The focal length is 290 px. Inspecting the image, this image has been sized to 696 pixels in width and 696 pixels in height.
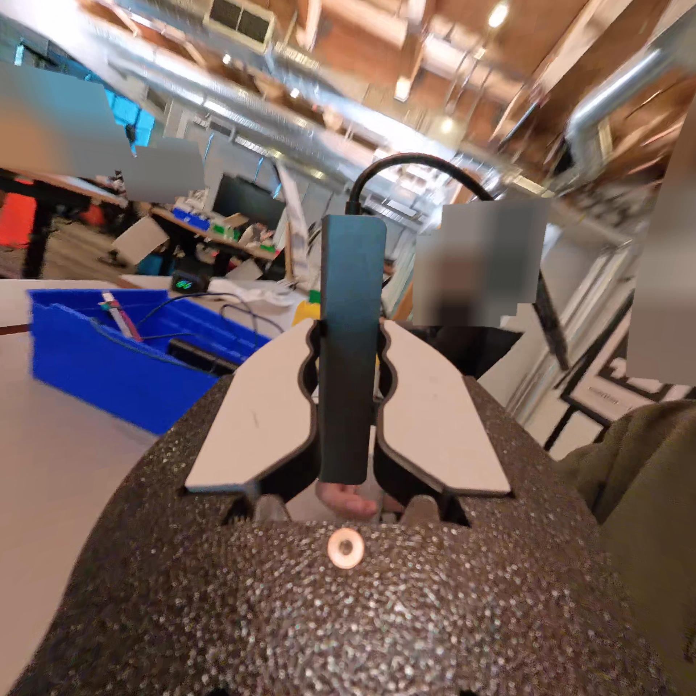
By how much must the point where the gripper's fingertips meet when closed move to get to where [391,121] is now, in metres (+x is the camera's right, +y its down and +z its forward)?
(0.482, -2.483, 3.079)

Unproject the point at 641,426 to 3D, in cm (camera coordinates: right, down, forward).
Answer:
(31.9, 8.6, 31.8)

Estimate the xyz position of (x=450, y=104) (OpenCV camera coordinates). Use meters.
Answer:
(1.242, -2.942, 3.530)

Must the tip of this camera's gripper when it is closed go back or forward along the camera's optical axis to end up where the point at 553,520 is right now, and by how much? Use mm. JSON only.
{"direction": "back", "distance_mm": 87}

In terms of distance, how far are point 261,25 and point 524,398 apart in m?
4.997

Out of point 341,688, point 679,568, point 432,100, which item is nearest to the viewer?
point 341,688

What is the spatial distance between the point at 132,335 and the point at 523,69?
424.3 cm

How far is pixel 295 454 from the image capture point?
0.068 metres

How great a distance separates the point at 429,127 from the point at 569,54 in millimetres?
1290

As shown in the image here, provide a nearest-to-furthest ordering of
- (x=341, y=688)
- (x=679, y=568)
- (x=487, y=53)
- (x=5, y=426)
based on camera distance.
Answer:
(x=341, y=688) → (x=679, y=568) → (x=5, y=426) → (x=487, y=53)

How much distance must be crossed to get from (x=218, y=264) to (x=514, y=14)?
3.952 metres

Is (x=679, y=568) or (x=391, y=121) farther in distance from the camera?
(x=391, y=121)

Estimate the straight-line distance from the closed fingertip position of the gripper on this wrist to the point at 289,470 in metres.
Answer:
0.086

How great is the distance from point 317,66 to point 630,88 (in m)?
2.751

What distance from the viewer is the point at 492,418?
0.078 meters

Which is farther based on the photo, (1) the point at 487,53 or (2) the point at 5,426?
(1) the point at 487,53

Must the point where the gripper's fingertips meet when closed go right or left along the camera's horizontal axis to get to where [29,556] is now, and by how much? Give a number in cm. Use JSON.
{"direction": "left", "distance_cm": 21.4}

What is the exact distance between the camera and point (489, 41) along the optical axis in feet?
9.150

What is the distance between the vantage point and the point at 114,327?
438 millimetres

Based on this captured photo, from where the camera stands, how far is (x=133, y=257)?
2.947 metres

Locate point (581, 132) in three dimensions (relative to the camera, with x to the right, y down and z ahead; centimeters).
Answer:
(180.9, -166.6, 226.2)

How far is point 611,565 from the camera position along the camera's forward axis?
25.8 centimetres

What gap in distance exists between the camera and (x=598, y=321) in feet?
10.913

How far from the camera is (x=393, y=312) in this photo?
4.344m

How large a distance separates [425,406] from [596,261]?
4575 millimetres

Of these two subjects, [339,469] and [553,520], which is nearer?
[553,520]

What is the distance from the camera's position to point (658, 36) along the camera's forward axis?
146.8 centimetres
